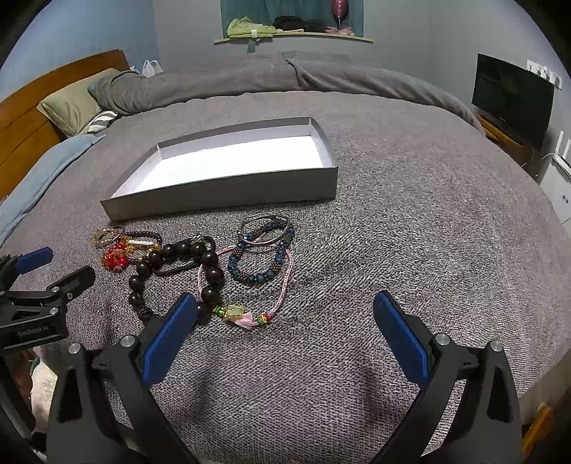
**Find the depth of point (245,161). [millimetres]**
In camera coordinates, point (245,161) has a depth of 300 mm.

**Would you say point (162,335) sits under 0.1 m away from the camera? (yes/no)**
Yes.

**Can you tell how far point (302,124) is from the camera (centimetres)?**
From the lens, point (302,124) is about 33.4 cm away.

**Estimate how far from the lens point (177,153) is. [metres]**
From the lens, point (177,153) is about 0.354 m away.

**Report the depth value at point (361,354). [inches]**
Point (361,354) appears at a camera distance of 5.1 in.

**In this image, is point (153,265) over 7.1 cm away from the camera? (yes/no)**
Yes.

